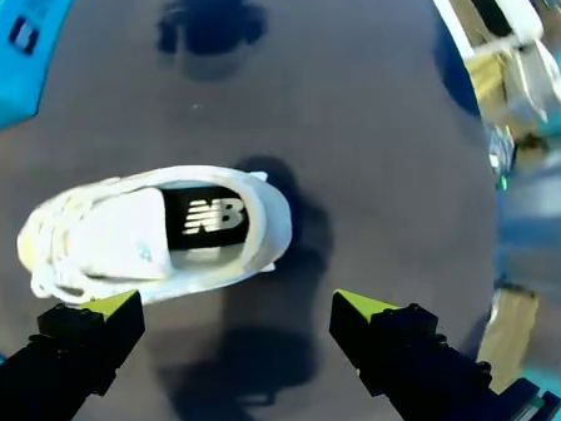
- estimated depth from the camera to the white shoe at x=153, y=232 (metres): 0.163
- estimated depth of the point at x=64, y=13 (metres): 0.232
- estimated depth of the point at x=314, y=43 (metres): 0.272
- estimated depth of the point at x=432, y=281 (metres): 0.274
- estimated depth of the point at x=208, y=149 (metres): 0.255
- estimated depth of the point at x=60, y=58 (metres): 0.237
